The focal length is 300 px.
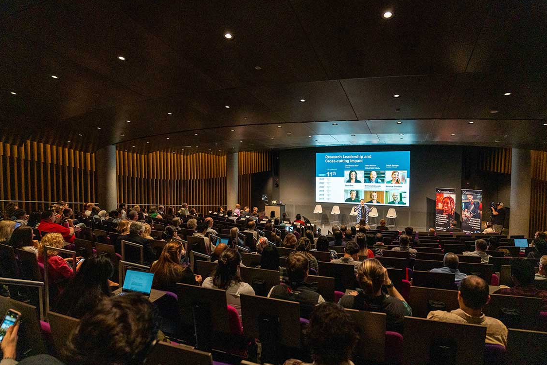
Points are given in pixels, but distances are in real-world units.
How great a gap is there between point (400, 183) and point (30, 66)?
616 inches

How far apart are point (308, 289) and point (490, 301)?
1.68 m

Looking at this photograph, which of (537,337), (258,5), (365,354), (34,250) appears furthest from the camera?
(34,250)

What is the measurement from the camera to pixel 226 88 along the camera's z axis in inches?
234

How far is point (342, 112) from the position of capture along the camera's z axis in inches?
305

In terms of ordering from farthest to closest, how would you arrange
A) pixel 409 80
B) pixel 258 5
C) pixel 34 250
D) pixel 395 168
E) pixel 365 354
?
pixel 395 168, pixel 409 80, pixel 34 250, pixel 258 5, pixel 365 354

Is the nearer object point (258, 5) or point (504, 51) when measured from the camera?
point (258, 5)

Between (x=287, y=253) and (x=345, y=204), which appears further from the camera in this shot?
(x=345, y=204)

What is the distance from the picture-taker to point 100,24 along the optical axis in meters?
3.65

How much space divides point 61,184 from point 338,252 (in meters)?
12.6

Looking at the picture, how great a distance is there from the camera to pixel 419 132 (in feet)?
34.2

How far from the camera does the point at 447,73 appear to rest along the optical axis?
489cm

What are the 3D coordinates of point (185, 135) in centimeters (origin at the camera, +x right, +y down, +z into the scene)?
(-325, -174, 1129)

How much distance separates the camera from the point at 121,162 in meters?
15.2

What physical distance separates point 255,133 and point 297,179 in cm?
817

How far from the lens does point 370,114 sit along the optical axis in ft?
25.6

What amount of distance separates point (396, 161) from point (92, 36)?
15.2 m

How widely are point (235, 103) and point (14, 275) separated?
16.3 feet

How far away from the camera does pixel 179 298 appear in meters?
2.70

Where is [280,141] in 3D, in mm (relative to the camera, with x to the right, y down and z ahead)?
(302, -1819, 13452)

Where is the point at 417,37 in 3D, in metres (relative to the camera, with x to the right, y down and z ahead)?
(1.80, -1.81, 3.78)

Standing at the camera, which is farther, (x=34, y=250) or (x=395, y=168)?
(x=395, y=168)

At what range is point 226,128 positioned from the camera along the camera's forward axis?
10085mm
